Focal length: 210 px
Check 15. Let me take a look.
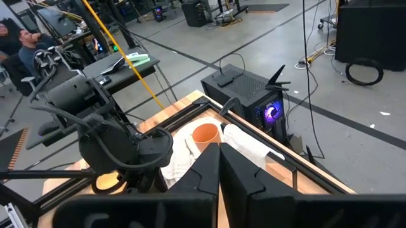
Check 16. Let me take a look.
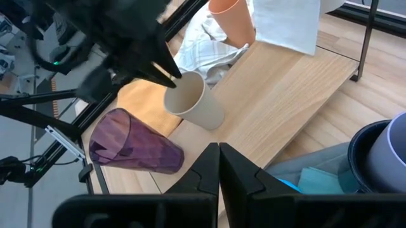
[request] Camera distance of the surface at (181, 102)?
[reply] 37 centimeters
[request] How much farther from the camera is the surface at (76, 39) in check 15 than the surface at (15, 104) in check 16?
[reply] 254 centimeters
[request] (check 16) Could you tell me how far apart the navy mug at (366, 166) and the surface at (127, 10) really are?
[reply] 31 centimeters
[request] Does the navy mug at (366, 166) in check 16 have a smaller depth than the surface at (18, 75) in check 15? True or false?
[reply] True
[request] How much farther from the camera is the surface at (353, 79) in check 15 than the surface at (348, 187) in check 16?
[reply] 167 centimeters
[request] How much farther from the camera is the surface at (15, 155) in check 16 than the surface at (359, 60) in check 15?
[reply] 101 centimeters
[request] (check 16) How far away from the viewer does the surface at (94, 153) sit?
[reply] 30 centimeters
